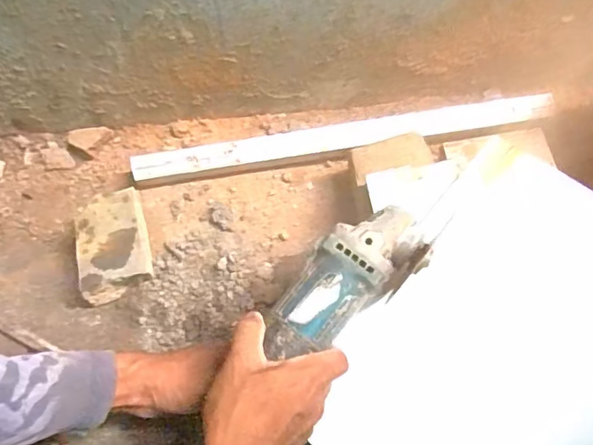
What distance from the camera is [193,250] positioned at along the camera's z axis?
0.63 m

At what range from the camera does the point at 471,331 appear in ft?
1.69

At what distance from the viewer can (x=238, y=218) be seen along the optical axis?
0.65 m

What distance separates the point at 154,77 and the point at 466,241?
39.8 cm

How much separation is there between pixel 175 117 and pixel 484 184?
1.298 ft

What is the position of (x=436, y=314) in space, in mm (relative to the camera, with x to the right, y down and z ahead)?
(138, 91, 521)

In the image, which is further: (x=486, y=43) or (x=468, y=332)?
(x=486, y=43)

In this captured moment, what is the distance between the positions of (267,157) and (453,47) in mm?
259

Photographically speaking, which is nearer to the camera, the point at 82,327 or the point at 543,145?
the point at 82,327

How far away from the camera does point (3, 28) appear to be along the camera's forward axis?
0.53m

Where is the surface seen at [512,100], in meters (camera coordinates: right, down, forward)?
(0.279, -0.158, 0.684)

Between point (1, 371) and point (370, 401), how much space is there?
0.32 m

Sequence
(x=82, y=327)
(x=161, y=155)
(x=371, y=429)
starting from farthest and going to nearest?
(x=161, y=155) → (x=82, y=327) → (x=371, y=429)

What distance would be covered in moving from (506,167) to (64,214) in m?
0.52

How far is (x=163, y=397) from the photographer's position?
46.2 centimetres

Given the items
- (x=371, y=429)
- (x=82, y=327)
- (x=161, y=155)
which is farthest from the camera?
(x=161, y=155)

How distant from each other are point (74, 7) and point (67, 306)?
1.036 feet

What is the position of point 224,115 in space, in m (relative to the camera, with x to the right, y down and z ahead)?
(-0.095, -0.142, 0.704)

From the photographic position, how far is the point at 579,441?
0.46 m

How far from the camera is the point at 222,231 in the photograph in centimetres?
64.4

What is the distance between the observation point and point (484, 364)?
1.655ft

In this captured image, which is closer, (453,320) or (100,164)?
(453,320)

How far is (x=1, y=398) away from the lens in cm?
41.0
